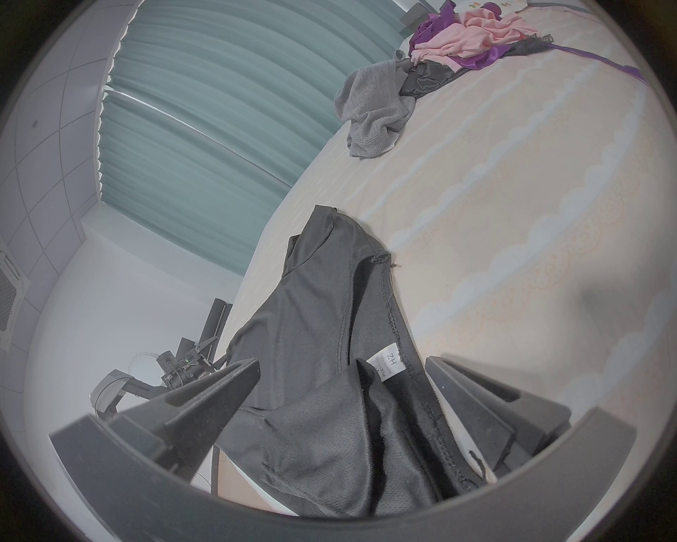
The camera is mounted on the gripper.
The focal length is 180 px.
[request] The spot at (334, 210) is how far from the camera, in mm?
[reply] Around 253 millimeters.
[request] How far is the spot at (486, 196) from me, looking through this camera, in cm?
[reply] The depth is 10.3 centimeters.
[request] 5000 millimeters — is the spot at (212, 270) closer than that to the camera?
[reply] yep
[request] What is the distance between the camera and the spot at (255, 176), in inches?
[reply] About 59.3 inches.
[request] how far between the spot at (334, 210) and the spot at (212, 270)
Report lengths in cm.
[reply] They're about 260.8 centimeters apart.
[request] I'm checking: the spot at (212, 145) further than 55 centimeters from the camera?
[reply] yep
